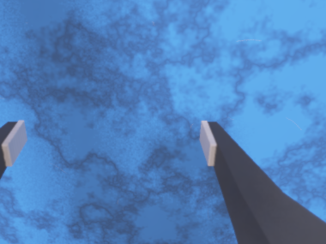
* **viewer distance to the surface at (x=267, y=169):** 23.2 cm
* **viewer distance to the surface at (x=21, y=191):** 24.1 cm
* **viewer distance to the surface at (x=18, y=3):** 18.3 cm
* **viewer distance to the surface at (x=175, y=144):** 22.3 cm
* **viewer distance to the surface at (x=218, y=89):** 20.6 cm
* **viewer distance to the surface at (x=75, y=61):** 19.8 cm
